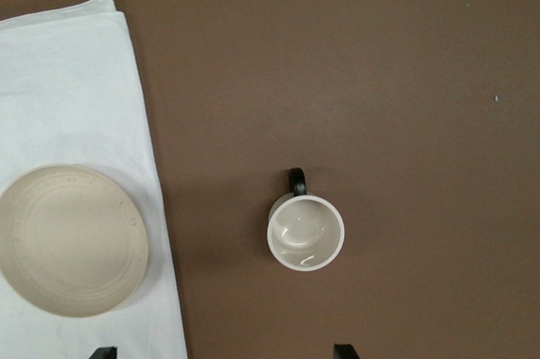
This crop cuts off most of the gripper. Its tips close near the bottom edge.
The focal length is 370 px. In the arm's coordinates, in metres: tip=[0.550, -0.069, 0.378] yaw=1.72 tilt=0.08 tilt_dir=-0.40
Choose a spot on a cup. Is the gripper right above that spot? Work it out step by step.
Cup: pixel (305, 230)
Where the gripper would land: (250, 212)
Error right in the picture ≈ 0.081 m
Error up in the picture ≈ -0.027 m
Picture right, in the arm's axes = (cos(yaw), sin(yaw)) = (cos(1.72), sin(1.72)) = (-0.149, 0.989)
Picture up, in the arm's axes = (-sin(yaw), cos(yaw)) = (-0.989, -0.149)
Move = error right × picture right + error up × picture up = 0.081 × (-0.149, 0.989) + (-0.027) × (-0.989, -0.149) = (0.015, 0.084) m
Goal = tip + move = (0.550, -0.069) + (0.015, 0.084) = (0.565, 0.015) m
Distance to move = √(0.015² + 0.084²) = 0.085 m
Lined up (within 0.02 m)? 0.085 ≥ 0.02, so no
